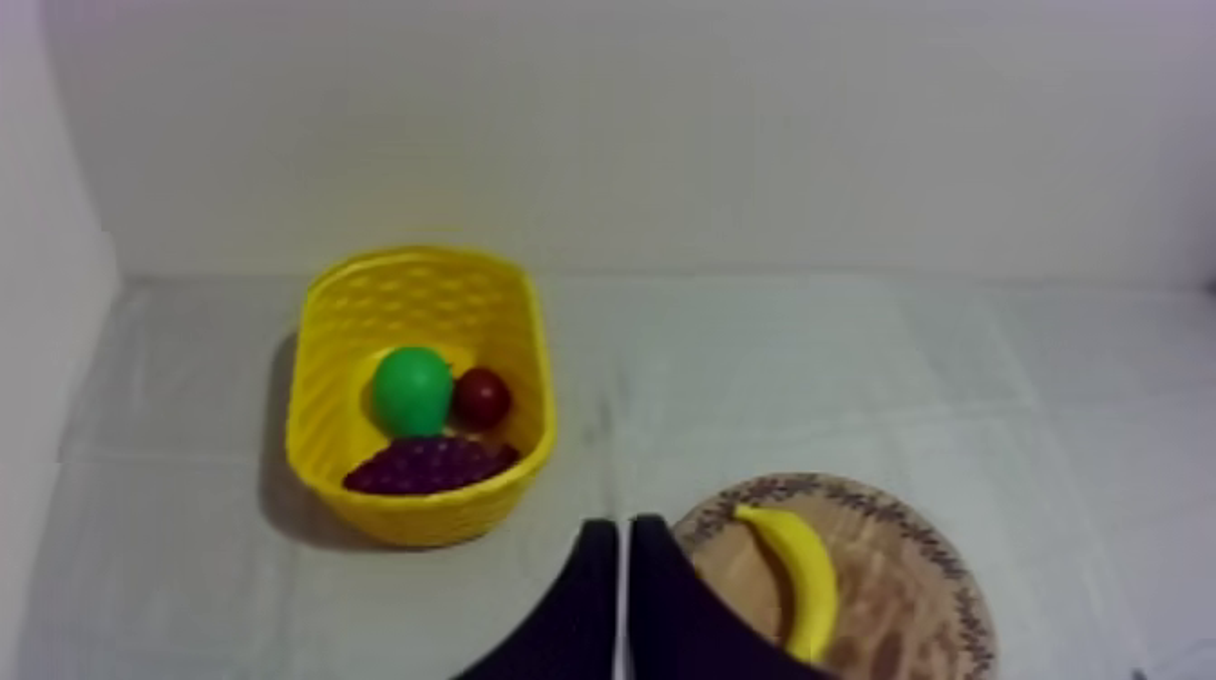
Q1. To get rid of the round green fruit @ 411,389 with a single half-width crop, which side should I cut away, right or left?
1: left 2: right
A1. 1

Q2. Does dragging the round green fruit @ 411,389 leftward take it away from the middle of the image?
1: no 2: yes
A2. 2

